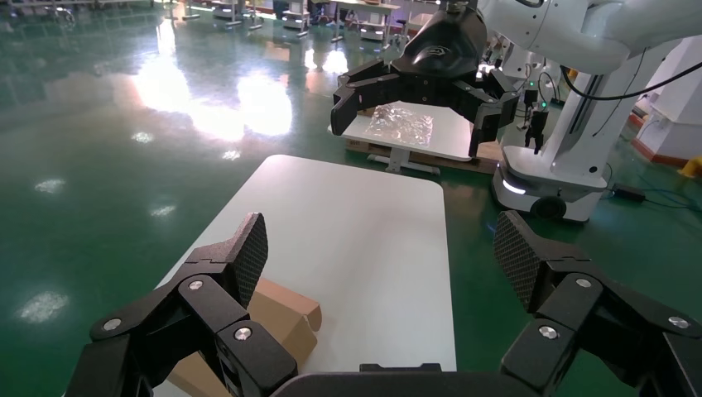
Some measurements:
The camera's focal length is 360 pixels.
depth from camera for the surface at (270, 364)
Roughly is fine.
8 centimeters
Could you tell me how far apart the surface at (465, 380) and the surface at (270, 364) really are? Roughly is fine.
4 centimeters
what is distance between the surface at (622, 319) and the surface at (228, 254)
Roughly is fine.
12 centimeters
